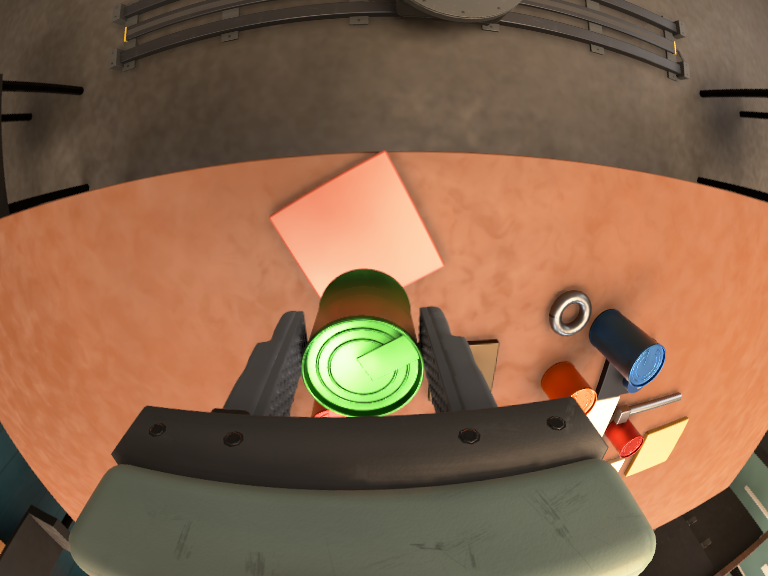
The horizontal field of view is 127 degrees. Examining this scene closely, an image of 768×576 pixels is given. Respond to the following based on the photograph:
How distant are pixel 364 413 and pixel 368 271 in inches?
2.99

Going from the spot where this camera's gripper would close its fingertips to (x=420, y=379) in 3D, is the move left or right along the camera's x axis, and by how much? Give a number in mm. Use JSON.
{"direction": "right", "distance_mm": 26}

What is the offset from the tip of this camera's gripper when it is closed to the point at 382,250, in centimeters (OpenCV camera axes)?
(0.9, -5.5, 16.9)

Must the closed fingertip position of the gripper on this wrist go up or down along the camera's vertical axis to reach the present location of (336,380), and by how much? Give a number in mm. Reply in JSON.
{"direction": "down", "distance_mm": 23}

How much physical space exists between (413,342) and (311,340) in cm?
4.2

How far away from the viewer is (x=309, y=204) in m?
0.313

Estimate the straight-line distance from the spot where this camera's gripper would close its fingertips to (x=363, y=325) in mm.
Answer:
21

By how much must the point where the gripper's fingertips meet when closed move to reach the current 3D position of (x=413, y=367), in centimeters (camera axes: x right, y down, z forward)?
(2.3, 1.6, -1.2)

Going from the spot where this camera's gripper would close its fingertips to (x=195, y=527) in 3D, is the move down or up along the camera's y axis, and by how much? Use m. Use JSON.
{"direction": "down", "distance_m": 0.022}

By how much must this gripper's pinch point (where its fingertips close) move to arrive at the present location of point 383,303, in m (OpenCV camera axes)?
(0.010, -0.012, -0.007)

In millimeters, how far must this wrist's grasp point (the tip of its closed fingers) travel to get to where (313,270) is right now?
187

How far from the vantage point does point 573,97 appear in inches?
37.14

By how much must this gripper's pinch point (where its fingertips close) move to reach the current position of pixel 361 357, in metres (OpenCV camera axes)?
(0.001, 0.011, -0.018)

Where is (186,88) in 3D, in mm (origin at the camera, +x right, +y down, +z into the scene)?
(-654, -660, 890)

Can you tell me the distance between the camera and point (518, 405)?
7.5 centimetres

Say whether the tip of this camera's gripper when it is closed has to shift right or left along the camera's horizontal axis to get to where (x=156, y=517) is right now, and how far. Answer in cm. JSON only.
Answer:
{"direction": "left", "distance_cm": 3.0}

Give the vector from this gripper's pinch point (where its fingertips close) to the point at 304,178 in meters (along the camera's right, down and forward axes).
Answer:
(-0.066, -0.123, 0.152)

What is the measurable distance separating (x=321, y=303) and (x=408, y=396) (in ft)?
0.219

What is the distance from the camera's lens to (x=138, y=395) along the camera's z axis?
408 millimetres

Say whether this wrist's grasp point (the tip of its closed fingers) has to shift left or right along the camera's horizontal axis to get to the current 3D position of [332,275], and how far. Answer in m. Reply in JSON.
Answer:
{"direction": "left", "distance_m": 0.040}
